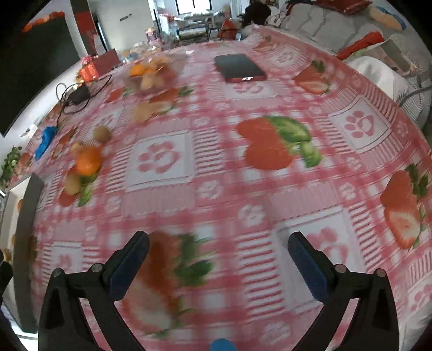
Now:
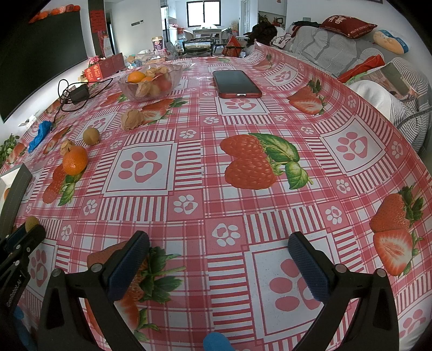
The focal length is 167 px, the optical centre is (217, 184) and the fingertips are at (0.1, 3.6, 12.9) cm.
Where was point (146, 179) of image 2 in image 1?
[167, 169]
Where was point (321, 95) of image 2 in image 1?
[326, 75]
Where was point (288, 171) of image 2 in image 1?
[303, 151]
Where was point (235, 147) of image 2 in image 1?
[249, 130]
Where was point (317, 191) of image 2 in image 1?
[331, 168]
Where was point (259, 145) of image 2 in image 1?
[272, 127]
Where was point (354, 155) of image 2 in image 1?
[362, 133]
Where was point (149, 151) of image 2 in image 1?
[165, 141]
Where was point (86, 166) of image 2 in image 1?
[101, 164]
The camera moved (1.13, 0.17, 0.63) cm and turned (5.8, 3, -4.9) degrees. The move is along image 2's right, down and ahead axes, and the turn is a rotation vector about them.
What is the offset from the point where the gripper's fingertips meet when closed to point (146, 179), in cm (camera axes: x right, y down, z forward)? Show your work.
Same point in image 1: (167, 169)
Lens distortion: too large to triangulate
Depth by eye ~ 14.6 cm
Right of the camera ~ -6.6 cm
Down from the camera ~ -0.5 cm
From the fingertips = (right, down, depth) - fingertips = (-6.6, -0.5, 14.6) - (0.1, 3.6, 12.9) = (-6.7, -4.1, 1.7) cm
Is that point where the fingertips would close? no
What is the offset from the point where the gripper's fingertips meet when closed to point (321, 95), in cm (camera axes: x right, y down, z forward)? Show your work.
Same point in image 1: (326, 75)
Lens distortion: too large to triangulate
Depth by eye ~ 20.6 cm
Right of the camera ~ 17.2 cm
Down from the camera ~ -14.7 cm
From the fingertips = (right, down, depth) - fingertips = (17.2, -14.7, 20.6) - (0.1, 3.6, 12.9) = (17.1, -18.3, 7.7) cm
Is that point where the fingertips would close? no
